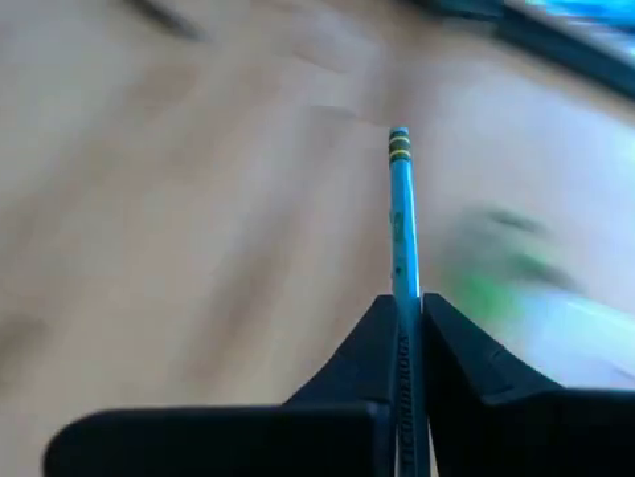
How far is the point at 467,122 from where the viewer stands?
1.129 feet

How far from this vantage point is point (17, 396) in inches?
6.67

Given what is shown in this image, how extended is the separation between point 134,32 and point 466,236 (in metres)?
0.263

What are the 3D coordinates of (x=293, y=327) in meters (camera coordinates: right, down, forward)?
(-0.011, 0.042, 0.207)

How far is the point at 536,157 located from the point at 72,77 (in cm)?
33.4

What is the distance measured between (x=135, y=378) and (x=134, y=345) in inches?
0.56

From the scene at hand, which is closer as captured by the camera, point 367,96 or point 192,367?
point 192,367

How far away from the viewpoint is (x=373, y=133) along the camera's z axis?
0.307m

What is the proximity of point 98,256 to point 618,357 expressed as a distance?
284 millimetres

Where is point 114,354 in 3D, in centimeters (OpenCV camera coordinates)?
(-8.2, 4.7, 18.5)

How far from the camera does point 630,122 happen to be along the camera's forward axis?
0.420 meters

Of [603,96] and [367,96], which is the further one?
[603,96]

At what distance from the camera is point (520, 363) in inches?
2.61

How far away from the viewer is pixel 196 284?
21.0 centimetres

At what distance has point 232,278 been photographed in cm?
21.6

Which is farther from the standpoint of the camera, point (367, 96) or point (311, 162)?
point (367, 96)

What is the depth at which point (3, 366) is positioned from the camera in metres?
0.174
